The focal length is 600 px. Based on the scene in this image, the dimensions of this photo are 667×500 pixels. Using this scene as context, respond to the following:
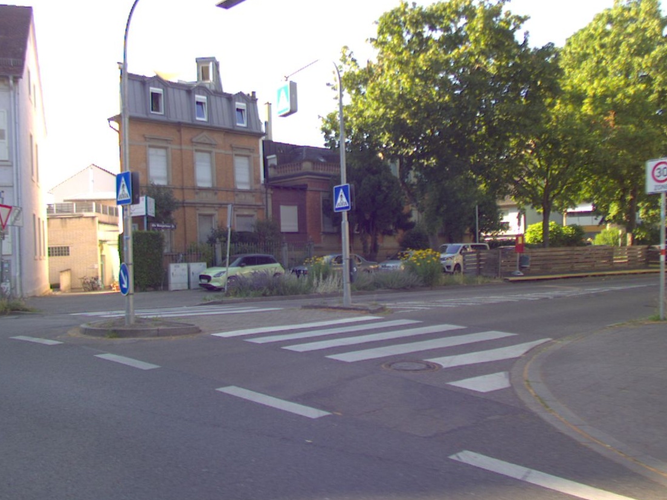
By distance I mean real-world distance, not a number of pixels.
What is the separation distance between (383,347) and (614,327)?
16.6 ft

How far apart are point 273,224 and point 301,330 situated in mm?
21242

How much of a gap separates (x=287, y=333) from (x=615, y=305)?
360 inches

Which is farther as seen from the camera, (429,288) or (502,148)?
(502,148)

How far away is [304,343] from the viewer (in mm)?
9595

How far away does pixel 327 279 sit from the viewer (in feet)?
69.3

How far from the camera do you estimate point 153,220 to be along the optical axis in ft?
88.5

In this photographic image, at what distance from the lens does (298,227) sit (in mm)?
35529

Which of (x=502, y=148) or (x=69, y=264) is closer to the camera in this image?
(x=502, y=148)

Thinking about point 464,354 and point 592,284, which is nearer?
point 464,354

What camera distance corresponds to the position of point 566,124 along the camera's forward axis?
26641 millimetres

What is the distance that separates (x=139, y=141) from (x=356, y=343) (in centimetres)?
2224

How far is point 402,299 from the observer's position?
726 inches

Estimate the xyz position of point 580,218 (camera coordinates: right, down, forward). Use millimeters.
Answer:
(28463, -3565, 72071)

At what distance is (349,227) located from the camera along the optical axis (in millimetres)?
35258

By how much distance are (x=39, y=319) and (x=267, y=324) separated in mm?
6736

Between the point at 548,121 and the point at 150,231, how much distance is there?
1799 centimetres

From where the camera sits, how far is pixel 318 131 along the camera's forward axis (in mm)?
26198

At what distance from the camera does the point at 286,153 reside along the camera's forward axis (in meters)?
41.5

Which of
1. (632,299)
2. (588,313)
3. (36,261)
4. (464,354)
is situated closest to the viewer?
(464,354)

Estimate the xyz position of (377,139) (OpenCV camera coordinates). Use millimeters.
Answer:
(1805, -4503, 25507)

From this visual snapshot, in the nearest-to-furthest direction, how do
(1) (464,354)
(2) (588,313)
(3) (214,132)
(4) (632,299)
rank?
(1) (464,354) < (2) (588,313) < (4) (632,299) < (3) (214,132)

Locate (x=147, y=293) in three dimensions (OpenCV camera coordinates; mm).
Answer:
(-7816, 1793, 24725)
